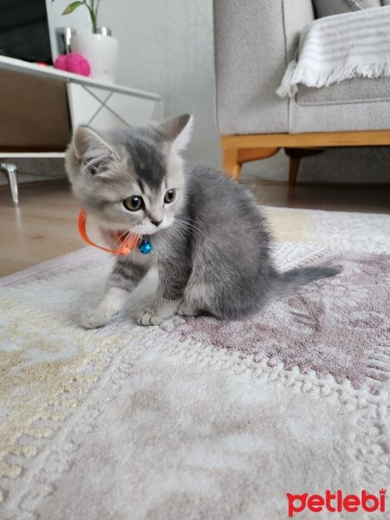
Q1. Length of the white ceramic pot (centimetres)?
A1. close to 13.5 cm

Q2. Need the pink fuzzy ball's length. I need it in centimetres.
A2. Roughly 8.1 cm.

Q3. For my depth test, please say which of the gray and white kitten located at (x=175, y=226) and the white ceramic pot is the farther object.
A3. The white ceramic pot is the farther one.

